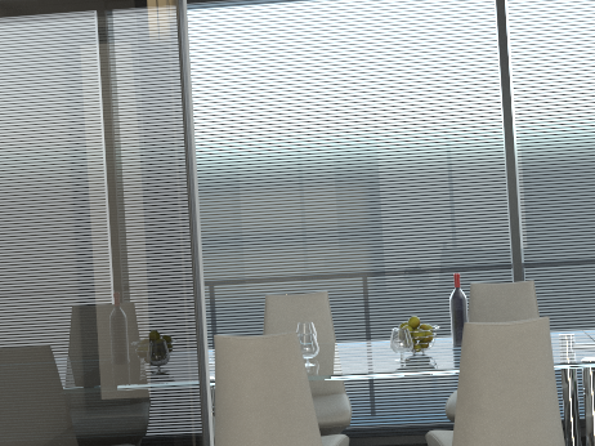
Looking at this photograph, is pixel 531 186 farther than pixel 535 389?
Yes

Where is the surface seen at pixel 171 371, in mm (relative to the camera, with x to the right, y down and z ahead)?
(-311, 368, 2858)

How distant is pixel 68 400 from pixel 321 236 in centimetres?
455

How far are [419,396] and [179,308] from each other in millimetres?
3757

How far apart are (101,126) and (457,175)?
4340 millimetres

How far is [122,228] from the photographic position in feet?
8.12

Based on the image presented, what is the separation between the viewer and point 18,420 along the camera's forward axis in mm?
1802

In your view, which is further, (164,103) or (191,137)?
(191,137)

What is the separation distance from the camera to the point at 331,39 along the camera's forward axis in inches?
256

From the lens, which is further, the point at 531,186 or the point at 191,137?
the point at 531,186

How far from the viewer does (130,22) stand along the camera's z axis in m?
2.64

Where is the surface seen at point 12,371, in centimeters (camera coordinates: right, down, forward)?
(-44, 23, 178)

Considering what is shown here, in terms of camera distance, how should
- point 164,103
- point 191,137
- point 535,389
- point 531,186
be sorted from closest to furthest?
point 164,103
point 191,137
point 535,389
point 531,186

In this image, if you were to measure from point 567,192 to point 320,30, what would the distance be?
5.51ft

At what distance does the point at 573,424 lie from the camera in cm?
526

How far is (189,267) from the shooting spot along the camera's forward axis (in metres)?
3.14

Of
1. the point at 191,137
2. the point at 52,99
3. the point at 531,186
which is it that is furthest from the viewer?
the point at 531,186

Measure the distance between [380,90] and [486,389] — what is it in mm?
2713

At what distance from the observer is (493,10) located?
6403mm

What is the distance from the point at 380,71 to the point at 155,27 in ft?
12.2

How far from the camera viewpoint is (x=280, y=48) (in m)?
6.57

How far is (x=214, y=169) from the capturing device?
6608 millimetres

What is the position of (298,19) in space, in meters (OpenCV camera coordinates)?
(0.00, -1.17, 6.55)
